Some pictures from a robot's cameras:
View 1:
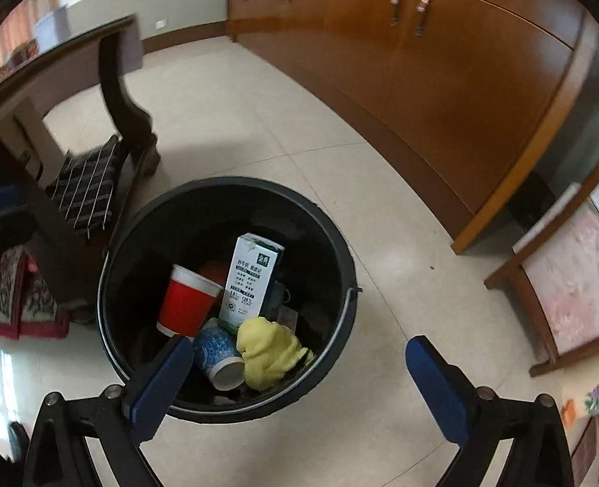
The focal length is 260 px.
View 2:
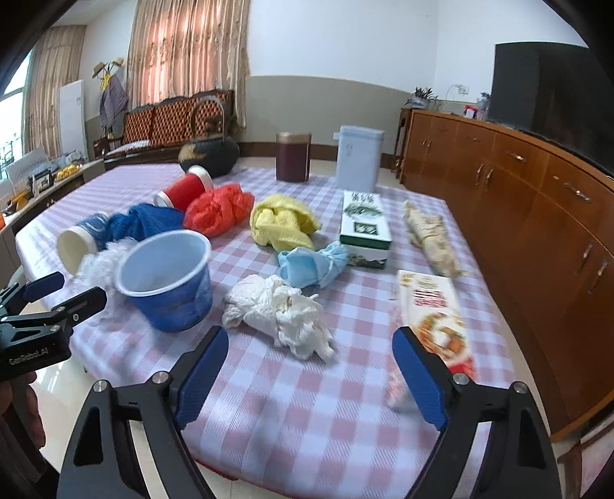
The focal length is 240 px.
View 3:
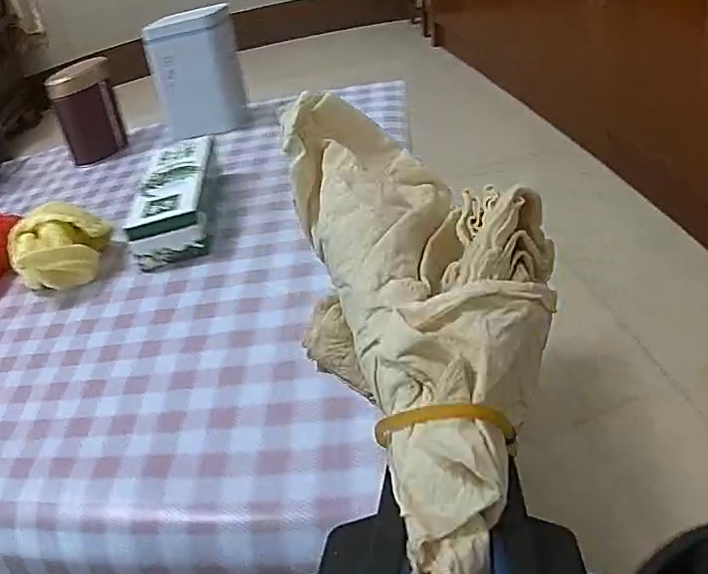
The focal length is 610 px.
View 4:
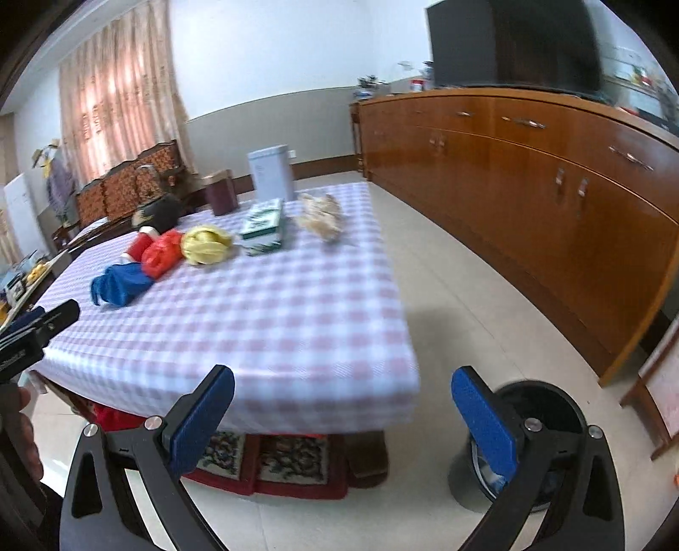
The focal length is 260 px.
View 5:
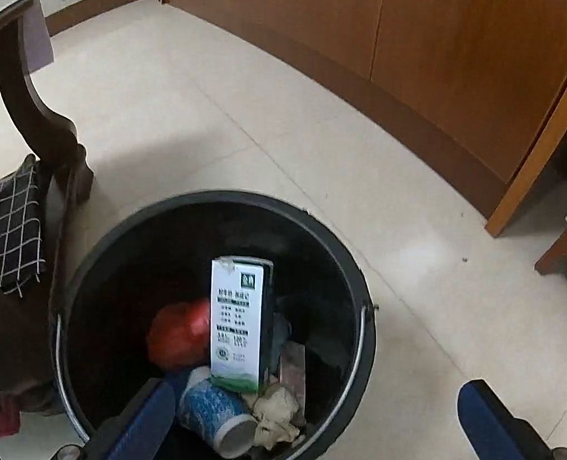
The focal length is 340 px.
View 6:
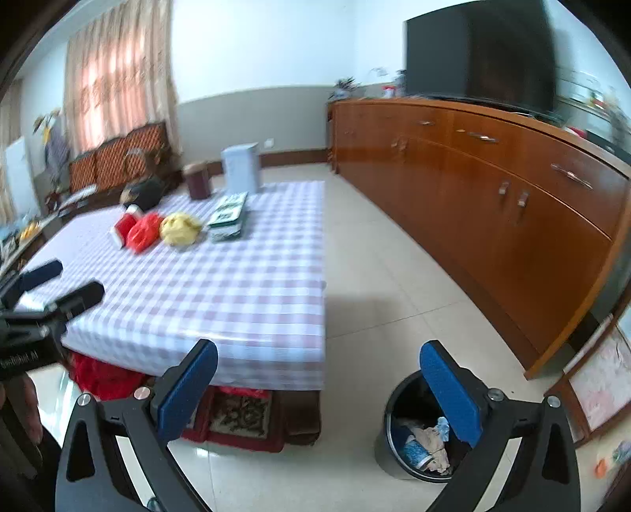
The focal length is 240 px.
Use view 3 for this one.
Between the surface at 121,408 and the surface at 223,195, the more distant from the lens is the surface at 223,195.
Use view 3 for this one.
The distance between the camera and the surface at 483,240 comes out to 4.8 inches.
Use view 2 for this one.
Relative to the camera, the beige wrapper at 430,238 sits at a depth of 9.5 inches.
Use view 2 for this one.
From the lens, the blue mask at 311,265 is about 8.1 inches away.
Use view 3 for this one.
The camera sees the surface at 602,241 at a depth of 43.6 inches.
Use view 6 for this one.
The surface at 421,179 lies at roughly 41.6 inches from the camera.
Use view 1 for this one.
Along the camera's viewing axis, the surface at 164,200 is 9.7 inches out.
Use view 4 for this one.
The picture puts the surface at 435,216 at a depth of 53.2 inches.
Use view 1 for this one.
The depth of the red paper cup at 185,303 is 10.6 inches.
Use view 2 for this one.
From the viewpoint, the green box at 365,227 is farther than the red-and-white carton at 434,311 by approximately 3.5 inches.
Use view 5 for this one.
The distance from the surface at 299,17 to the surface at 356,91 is 11.0 inches.
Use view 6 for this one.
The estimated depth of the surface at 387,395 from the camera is 23.5 inches.
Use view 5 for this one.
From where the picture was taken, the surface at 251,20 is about 39.8 inches away.
